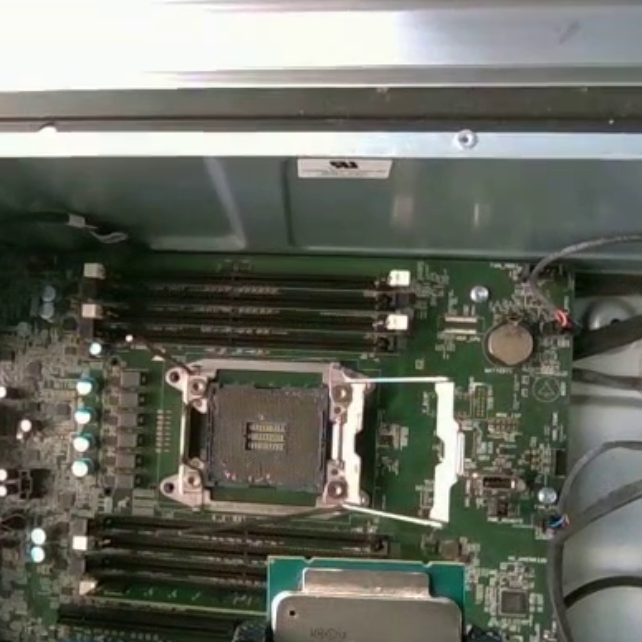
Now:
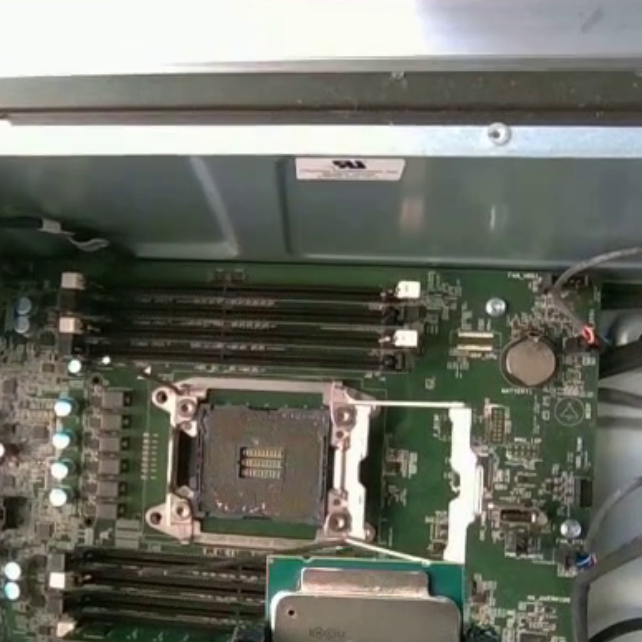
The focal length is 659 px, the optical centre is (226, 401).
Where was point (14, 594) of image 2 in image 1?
[39, 558]
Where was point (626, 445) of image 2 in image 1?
[597, 420]
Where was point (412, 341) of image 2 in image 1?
[403, 325]
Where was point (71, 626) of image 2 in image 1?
[93, 584]
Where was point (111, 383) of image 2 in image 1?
[128, 364]
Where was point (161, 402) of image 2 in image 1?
[174, 382]
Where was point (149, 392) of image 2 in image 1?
[163, 373]
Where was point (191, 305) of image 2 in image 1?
[201, 293]
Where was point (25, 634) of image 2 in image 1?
[49, 595]
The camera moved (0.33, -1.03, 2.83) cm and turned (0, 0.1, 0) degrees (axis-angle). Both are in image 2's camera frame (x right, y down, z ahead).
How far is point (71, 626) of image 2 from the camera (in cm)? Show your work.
In image 1: (93, 584)
Lens distortion: small
Corrected for the turn = (93, 584) rotated by (0, -0.1, 0) degrees = (92, 584)
Disparity in y = 584 − 626 = -42 px
Pixels from centre = 584 − 401 = 183 px
Depth = (focal length × move down − pixels from centre × move ahead) / disparity = (659 × (-1.03) − 183 × 2.83) / (-42) = (-678.77 − 517.89) / (-42) = -1196.66 / (-42) = 28.5 cm
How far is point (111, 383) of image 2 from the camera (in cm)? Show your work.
In image 1: (128, 364)
Lens distortion: small
Corrected for the turn = (128, 364) rotated by (0, -0.1, 0) degrees = (127, 364)
Disparity in y = 364 − 383 = -19 px
Pixels from centre = 364 − 401 = -37 px
Depth = (focal length × move down − pixels from centre × move ahead) / disparity = (659 × (-1.03) − (-37) × 2.83) / (-19) = (-678.77 − (-104.71)) / (-19) = -574.06 / (-19) = 30.2 cm
